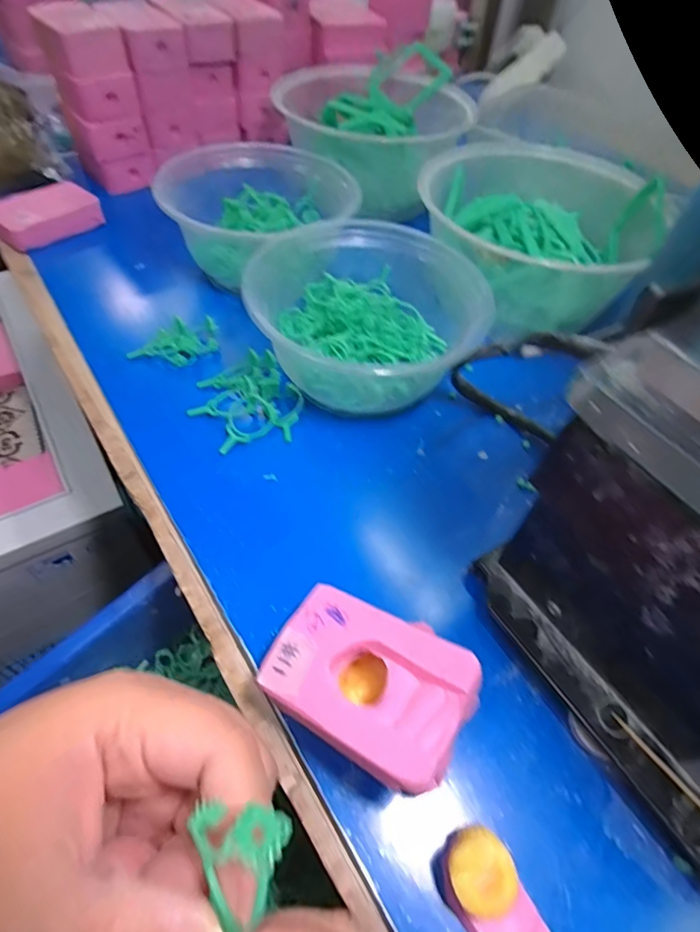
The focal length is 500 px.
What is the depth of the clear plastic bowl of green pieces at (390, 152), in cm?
44.2
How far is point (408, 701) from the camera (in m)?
0.16
